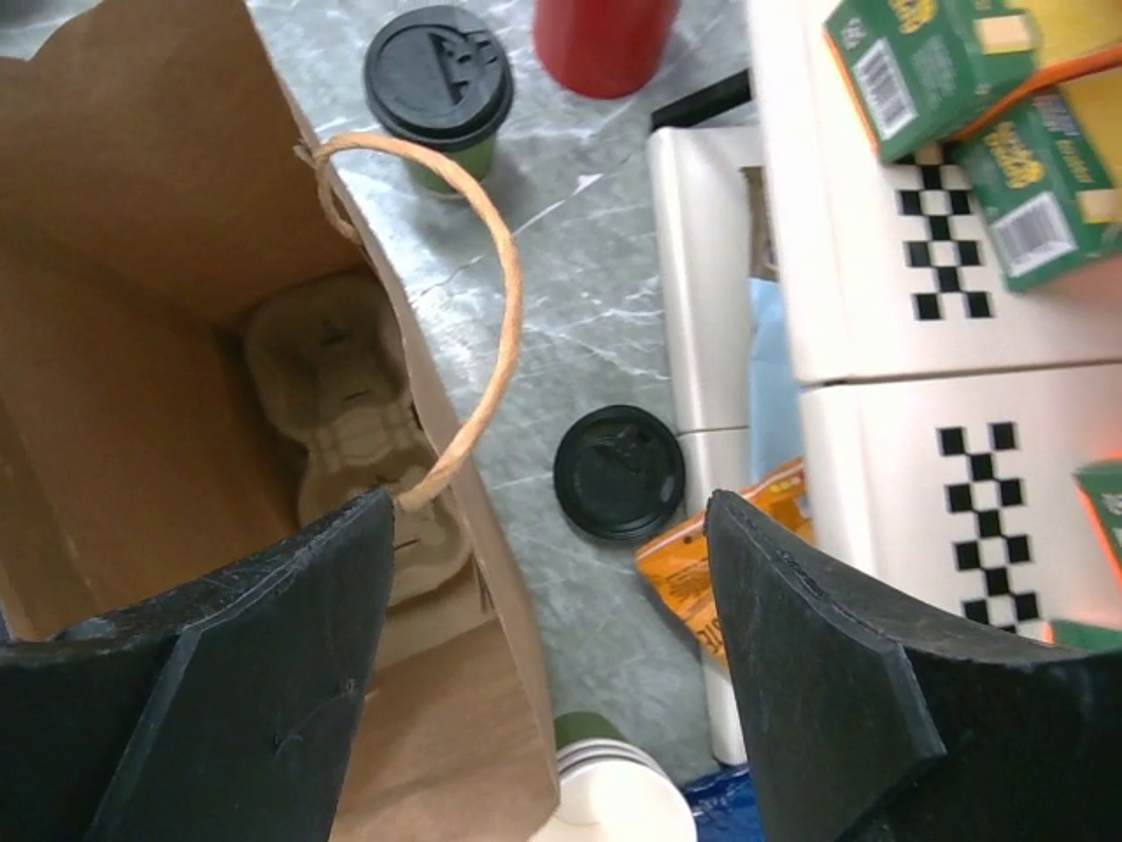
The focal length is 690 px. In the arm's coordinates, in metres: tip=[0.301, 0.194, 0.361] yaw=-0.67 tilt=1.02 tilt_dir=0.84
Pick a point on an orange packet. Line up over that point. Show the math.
Orange packet: at (672, 562)
Where the gripper would land: (518, 510)
Error right in the picture: about 0.099 m
Error up in the picture: about -0.032 m
Picture right, in the arm's axes = (cos(yaw), sin(yaw)) = (cos(-0.67), sin(-0.67)) = (0.784, -0.621)
Picture up, in the arm's axes = (-sin(yaw), cos(yaw)) = (0.621, 0.784)
Move = error right * picture right + error up * picture up = 0.099 * (0.784, -0.621) + (-0.032) * (0.621, 0.784) = (0.058, -0.087) m
Target = tip + move = (0.301, 0.194) + (0.058, -0.087) = (0.359, 0.107) m
Length of the move = sqrt(0.058^2 + (-0.087)^2) = 0.105 m
Lined up to begin with (within 0.02 m)? 0.105 >= 0.02, so no
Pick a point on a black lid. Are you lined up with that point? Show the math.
Black lid: at (439, 79)
Where the gripper would land: (518, 510)
Error right in the picture: about -0.053 m
Error up in the picture: about 0.252 m
Picture right, in the arm's axes = (cos(yaw), sin(yaw)) = (cos(-0.67), sin(-0.67)) = (0.784, -0.621)
Picture up, in the arm's axes = (-sin(yaw), cos(yaw)) = (0.621, 0.784)
Move = error right * picture right + error up * picture up = -0.053 * (0.784, -0.621) + 0.252 * (0.621, 0.784) = (0.115, 0.230) m
Target = tip + move = (0.301, 0.194) + (0.115, 0.230) = (0.416, 0.424) m
Length of the move = sqrt(0.115^2 + 0.230^2) = 0.257 m
Lined up (within 0.02 m)? 0.257 >= 0.02, so no
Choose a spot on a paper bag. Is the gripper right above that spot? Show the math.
Paper bag: at (162, 211)
Where the gripper would land: (518, 510)
Error right in the picture: about -0.160 m
Error up in the picture: about 0.127 m
Picture right, in the arm's axes = (cos(yaw), sin(yaw)) = (cos(-0.67), sin(-0.67)) = (0.784, -0.621)
Picture up, in the arm's axes = (-sin(yaw), cos(yaw)) = (0.621, 0.784)
Move = error right * picture right + error up * picture up = -0.160 * (0.784, -0.621) + 0.127 * (0.621, 0.784) = (-0.047, 0.199) m
Target = tip + move = (0.301, 0.194) + (-0.047, 0.199) = (0.254, 0.393) m
Length of the move = sqrt((-0.047)^2 + 0.199^2) = 0.204 m
Lined up (within 0.02 m)? 0.204 >= 0.02, so no
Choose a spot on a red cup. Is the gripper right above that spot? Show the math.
Red cup: at (602, 48)
Where the gripper would land: (518, 510)
Error right in the picture: about 0.052 m
Error up in the picture: about 0.324 m
Picture right, in the arm's axes = (cos(yaw), sin(yaw)) = (cos(-0.67), sin(-0.67)) = (0.784, -0.621)
Picture up, in the arm's axes = (-sin(yaw), cos(yaw)) = (0.621, 0.784)
Move = error right * picture right + error up * picture up = 0.052 * (0.784, -0.621) + 0.324 * (0.621, 0.784) = (0.242, 0.222) m
Target = tip + move = (0.301, 0.194) + (0.242, 0.222) = (0.543, 0.416) m
Length of the move = sqrt(0.242^2 + 0.222^2) = 0.328 m
Lined up (within 0.02 m)? 0.328 >= 0.02, so no
